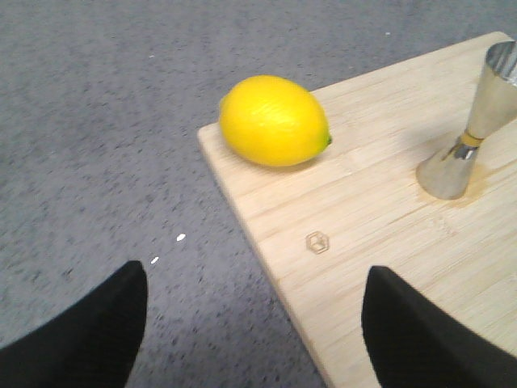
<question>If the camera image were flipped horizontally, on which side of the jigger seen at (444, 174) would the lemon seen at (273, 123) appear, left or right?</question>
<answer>right</answer>
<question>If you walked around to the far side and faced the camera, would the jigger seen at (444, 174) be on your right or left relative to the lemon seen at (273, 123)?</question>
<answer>left</answer>
